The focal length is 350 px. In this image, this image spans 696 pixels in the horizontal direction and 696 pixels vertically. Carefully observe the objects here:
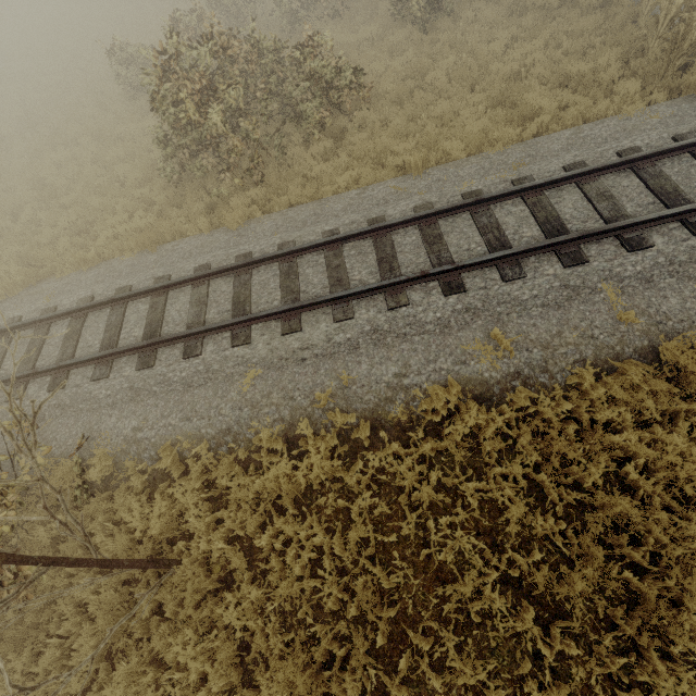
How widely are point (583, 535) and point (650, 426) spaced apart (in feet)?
6.52

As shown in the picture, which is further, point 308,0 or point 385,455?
point 308,0

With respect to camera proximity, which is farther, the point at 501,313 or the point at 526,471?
the point at 501,313

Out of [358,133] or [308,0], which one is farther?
[308,0]

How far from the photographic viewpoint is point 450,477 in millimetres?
5305

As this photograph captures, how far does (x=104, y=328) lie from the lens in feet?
25.5

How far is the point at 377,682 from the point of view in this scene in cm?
447

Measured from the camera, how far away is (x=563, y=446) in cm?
488

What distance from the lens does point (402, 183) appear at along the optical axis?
27.3ft

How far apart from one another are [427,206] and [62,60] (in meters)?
25.8

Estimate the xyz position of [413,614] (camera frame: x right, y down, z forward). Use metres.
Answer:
(0.89, 3.62, 4.72)

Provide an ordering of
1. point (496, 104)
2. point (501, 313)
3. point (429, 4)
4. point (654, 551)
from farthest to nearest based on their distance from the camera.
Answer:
point (429, 4), point (496, 104), point (501, 313), point (654, 551)

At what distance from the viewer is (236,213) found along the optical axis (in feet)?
29.0

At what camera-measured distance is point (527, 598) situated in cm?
455

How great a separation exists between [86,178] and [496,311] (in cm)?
1396

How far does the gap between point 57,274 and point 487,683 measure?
41.6 ft

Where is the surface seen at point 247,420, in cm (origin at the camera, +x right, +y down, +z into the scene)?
(-178, 128, 617)

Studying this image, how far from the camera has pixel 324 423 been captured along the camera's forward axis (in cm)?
601

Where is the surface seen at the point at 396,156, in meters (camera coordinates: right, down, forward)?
(1.28, -5.08, 9.20)

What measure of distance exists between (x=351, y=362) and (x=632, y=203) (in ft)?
19.4

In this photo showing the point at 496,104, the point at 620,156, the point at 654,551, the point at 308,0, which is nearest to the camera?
the point at 654,551

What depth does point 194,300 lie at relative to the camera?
299 inches

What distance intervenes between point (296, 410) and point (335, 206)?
515 centimetres
